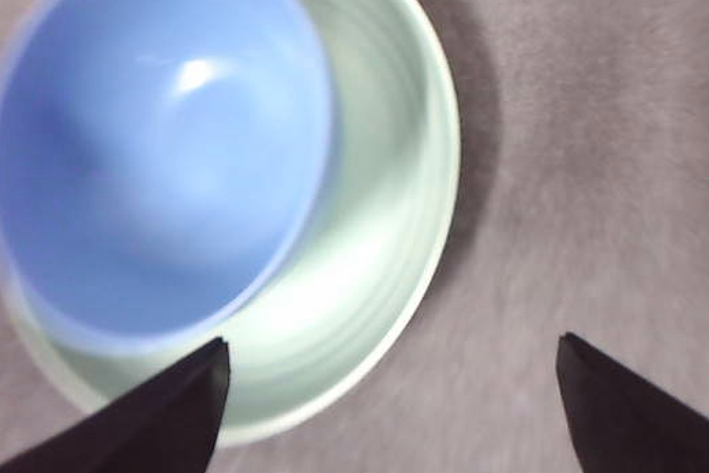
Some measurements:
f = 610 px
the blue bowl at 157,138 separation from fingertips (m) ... 0.191
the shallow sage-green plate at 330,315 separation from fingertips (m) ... 0.118
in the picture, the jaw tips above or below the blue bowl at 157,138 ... below
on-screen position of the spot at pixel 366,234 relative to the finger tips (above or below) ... above
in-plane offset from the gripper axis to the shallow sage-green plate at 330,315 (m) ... left: 0.024; down: 0.053
